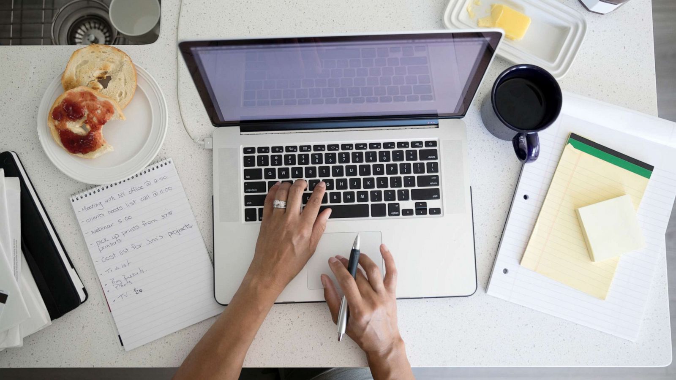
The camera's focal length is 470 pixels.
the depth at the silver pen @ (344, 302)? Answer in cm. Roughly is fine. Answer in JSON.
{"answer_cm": 61}

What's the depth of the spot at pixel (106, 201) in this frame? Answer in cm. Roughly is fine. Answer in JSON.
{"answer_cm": 66}

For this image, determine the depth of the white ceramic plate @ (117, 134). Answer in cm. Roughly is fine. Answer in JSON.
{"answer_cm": 66}

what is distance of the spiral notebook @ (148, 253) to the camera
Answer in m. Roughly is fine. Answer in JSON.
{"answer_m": 0.65}

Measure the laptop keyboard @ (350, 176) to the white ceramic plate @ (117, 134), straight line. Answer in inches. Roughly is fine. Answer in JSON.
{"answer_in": 13}

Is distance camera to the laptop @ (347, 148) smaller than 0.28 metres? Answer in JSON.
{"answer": false}

